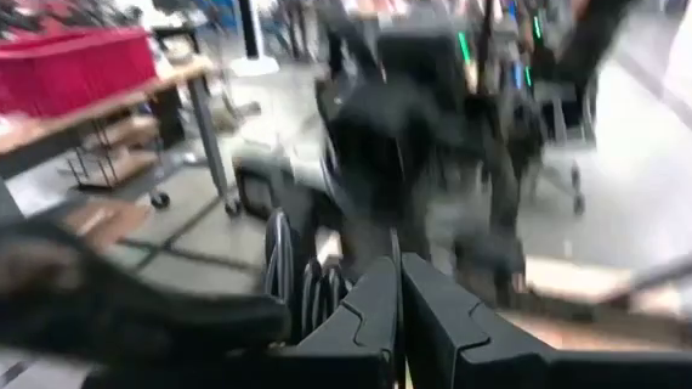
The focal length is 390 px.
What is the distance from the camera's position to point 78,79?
1351 mm

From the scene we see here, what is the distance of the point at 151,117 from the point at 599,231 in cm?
284.1

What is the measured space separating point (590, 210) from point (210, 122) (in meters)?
2.378

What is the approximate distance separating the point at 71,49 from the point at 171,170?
1.142m

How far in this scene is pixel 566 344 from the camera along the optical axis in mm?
705

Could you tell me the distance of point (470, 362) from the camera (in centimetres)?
5.4

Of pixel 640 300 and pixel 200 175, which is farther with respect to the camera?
pixel 200 175

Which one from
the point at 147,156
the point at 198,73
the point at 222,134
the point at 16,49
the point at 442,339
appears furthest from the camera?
the point at 222,134

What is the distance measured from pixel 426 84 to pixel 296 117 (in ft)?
12.660

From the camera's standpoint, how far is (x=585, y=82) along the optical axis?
2.186 m

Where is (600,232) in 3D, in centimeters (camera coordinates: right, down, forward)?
(149.2, 22.4, 223.1)

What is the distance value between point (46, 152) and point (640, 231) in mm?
3217

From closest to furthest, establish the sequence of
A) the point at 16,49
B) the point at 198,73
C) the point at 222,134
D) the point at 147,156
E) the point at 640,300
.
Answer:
the point at 640,300 → the point at 16,49 → the point at 198,73 → the point at 147,156 → the point at 222,134

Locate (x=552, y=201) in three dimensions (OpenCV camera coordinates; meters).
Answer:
(1.366, 0.044, 2.534)

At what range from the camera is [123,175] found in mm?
2204

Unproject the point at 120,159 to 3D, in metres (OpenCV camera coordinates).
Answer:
(-1.305, -0.200, 2.320)

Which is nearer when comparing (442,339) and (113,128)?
(442,339)

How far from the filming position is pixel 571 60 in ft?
7.006

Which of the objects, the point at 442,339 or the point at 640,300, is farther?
the point at 640,300

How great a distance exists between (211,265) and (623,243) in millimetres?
2308

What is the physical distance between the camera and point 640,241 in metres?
2.138

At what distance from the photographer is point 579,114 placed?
228.1cm

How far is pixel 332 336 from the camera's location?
62mm
